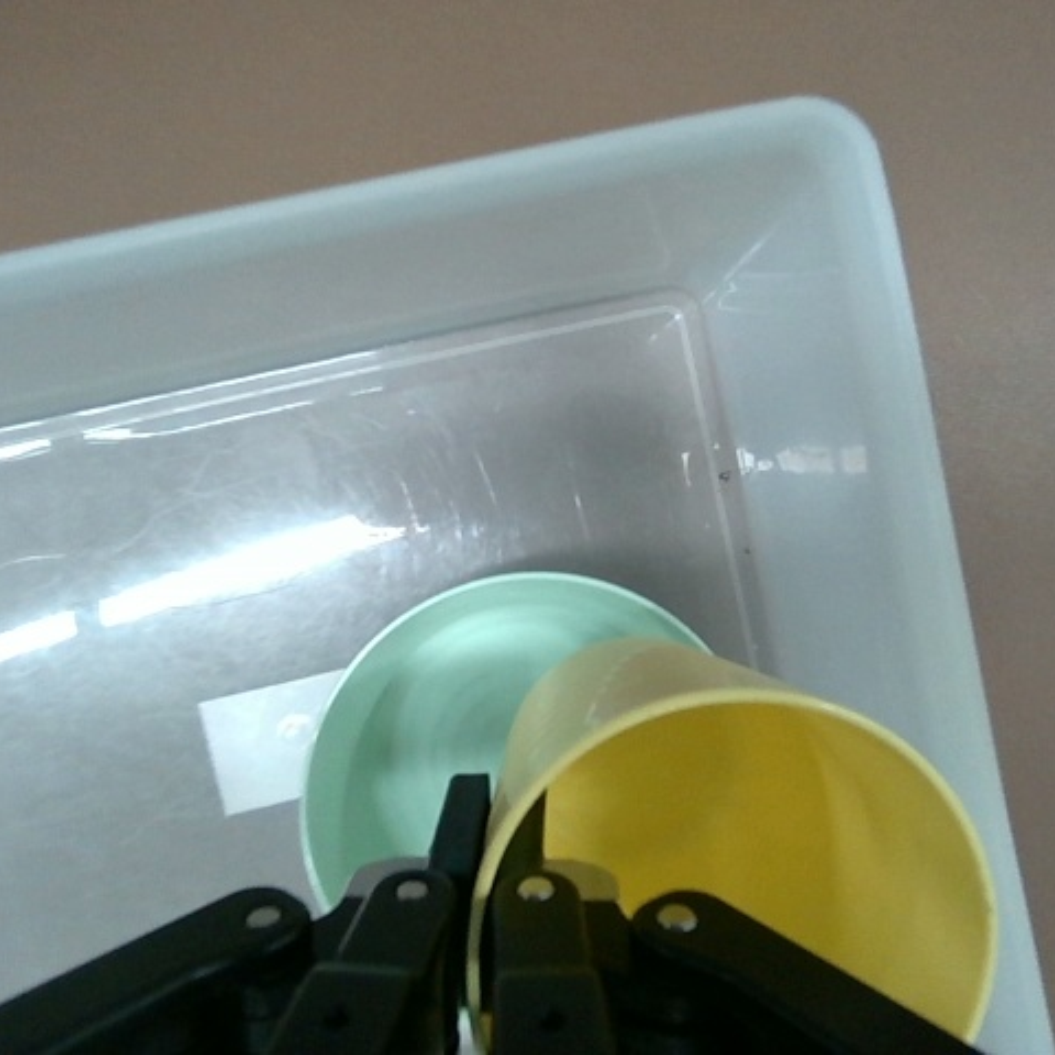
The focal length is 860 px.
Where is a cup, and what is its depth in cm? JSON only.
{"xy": [689, 770], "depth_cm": 20.5}
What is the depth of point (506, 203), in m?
0.171
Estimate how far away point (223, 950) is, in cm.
10.3
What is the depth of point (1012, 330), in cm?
27.5
